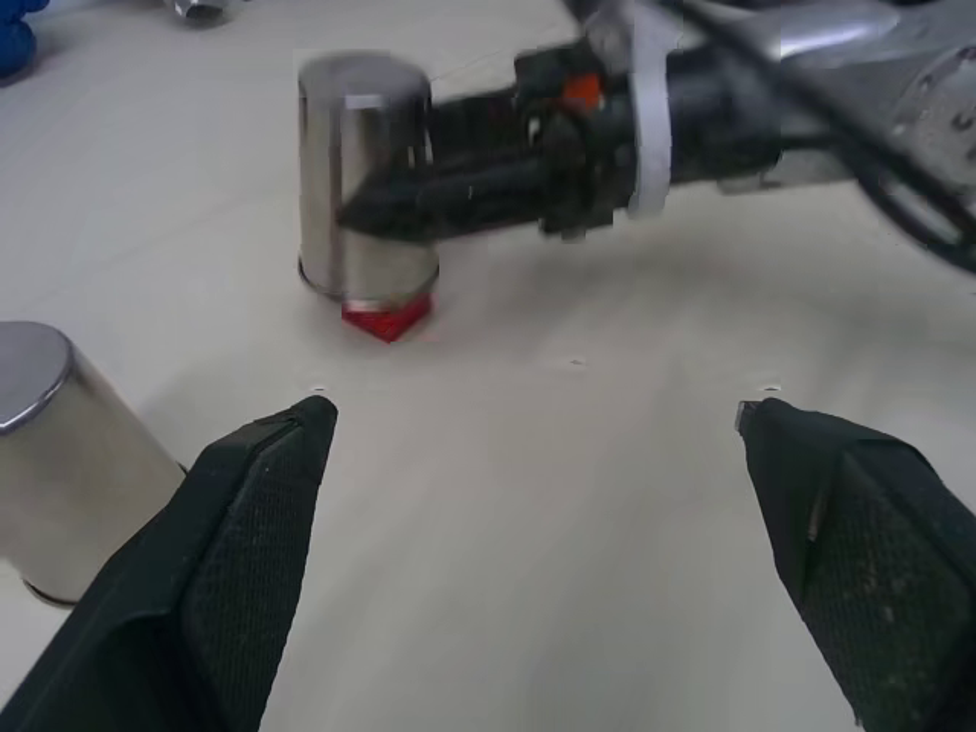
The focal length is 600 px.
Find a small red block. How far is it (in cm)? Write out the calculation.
Location: (382, 319)
Edges: (352, 324), (429, 314)
Size in pixels = sqrt((429 - 352)^2 + (324 - 314)^2) = 78 px
Real size: about 3.7 cm
Distance = focal length * real size / size in pixels = 600 * 3.7 / 78 = 28.5 cm
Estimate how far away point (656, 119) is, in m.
0.202
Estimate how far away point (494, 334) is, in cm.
28.2
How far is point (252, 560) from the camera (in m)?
0.069
